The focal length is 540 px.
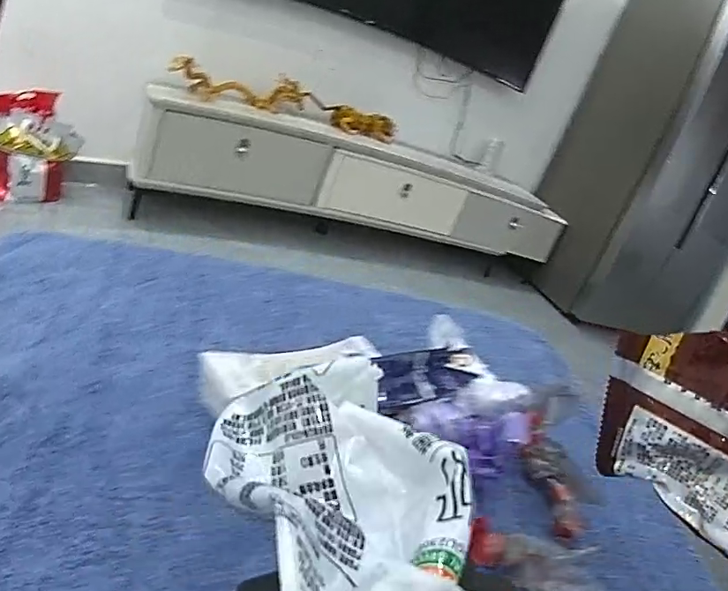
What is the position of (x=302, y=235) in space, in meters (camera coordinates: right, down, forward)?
(-0.226, -0.222, 1.993)

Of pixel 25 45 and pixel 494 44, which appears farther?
pixel 494 44

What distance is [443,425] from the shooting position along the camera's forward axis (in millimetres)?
330

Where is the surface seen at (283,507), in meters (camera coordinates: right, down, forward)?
(-0.017, 0.042, 0.103)

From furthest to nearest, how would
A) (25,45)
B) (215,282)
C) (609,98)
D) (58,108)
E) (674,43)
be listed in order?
(609,98) > (674,43) > (58,108) > (25,45) > (215,282)

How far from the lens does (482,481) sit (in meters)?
0.368

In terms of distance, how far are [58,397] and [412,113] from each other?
2.082 meters

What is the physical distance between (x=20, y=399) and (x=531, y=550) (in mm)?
343

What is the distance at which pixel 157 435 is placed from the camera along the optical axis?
0.300m

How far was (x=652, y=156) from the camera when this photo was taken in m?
2.047

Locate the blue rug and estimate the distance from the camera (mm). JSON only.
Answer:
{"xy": [33, 468], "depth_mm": 242}

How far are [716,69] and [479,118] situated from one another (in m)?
1.102

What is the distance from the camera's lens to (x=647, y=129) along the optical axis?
207.0 centimetres

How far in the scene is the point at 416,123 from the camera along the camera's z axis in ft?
7.216

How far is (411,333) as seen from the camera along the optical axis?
20.77 inches

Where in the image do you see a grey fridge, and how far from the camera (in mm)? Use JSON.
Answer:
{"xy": [668, 168], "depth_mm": 2024}

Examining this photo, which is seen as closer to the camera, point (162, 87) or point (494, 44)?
point (162, 87)

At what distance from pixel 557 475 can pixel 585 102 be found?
247.4 centimetres

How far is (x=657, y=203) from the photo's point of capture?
6.951 ft

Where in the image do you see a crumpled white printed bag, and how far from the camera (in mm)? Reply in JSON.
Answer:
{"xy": [350, 504], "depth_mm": 101}
